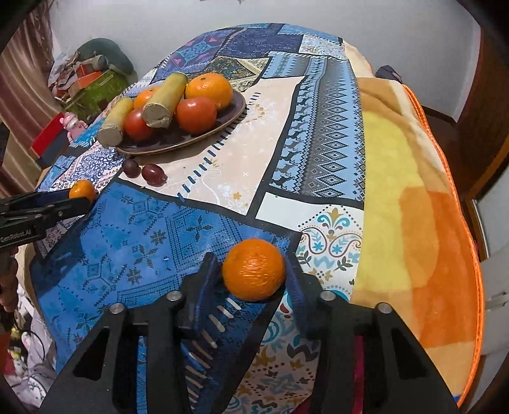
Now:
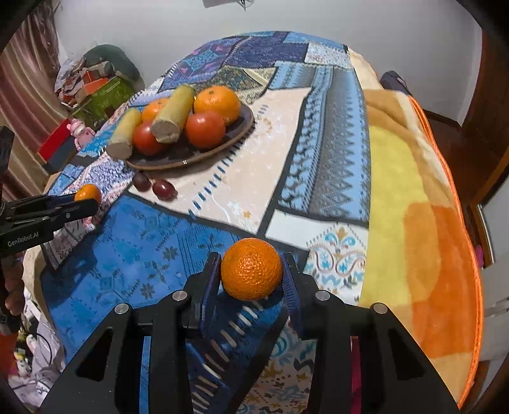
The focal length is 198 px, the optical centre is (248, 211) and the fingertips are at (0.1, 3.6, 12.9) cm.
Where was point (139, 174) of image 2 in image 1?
[129, 160]
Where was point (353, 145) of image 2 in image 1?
[346, 129]
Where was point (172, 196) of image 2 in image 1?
[161, 180]
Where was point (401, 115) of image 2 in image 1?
[395, 102]
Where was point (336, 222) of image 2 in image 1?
[329, 203]
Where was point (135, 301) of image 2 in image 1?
[121, 286]
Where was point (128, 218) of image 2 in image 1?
[118, 204]
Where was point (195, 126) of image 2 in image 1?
[186, 110]
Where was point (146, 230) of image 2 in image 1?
[134, 214]
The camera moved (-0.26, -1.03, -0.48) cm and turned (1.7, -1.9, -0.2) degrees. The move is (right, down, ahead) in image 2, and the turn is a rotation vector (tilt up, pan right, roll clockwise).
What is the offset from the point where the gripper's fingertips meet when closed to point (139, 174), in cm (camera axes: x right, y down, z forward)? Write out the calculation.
In image 1: (129, 160)
Lens distortion: too large to triangulate
Depth by eye: about 20.4 cm
Right of the camera: about -12.9 cm
Down from the camera: about -4.4 cm
Offset = (right, down, depth) - fingertips = (-12.9, -4.4, 20.4) - (0.1, 3.6, 12.9) = (-13.0, -8.0, 7.5) cm
Would closing now pinch that exact spot? no
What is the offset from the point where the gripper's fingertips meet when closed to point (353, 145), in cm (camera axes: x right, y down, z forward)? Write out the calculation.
In image 1: (346, 129)
Lens distortion: too large to triangulate
Depth by eye: about 17.9 cm
Right of the camera: about 11.0 cm
Down from the camera: about -6.9 cm
Offset = (right, down, depth) - fingertips = (11.0, -6.9, 17.9) - (0.1, 3.6, 12.9) = (10.9, -10.5, 5.0) cm
Would closing now pinch that exact spot? no
